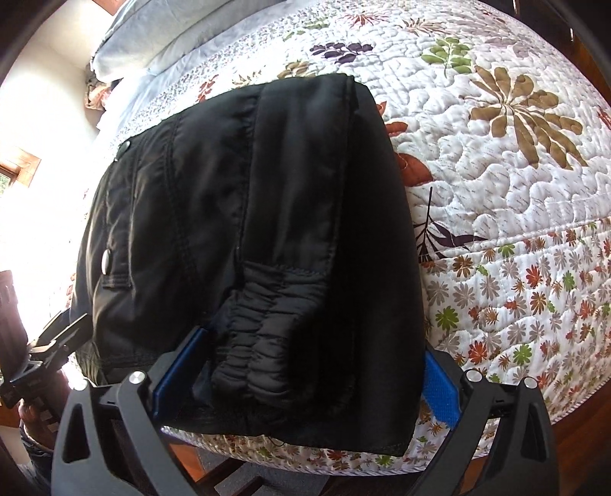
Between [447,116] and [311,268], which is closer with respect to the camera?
[311,268]

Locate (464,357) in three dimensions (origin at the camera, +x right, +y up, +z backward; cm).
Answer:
(9.3, -5.7, -10.5)

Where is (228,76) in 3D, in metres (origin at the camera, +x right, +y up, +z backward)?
(-0.142, 0.338, -0.316)

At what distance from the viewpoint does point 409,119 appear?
5.84 inches

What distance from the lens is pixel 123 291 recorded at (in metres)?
0.106

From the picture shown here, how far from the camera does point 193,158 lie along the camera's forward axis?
9.7 cm

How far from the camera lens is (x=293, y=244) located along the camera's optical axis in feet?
0.298

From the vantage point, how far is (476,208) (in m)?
0.117

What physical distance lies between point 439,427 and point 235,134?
0.200 metres

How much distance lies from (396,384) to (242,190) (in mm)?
110

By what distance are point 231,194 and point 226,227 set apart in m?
0.015

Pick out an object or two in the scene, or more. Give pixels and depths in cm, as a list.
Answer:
- crinkled waistband [264, 336]: 8.7 cm

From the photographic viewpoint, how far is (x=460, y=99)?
131 millimetres

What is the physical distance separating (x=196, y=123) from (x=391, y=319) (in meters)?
0.135

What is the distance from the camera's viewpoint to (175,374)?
0.072 metres

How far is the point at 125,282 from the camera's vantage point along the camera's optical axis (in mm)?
107

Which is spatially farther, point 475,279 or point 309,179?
point 475,279

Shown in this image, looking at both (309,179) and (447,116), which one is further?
(447,116)
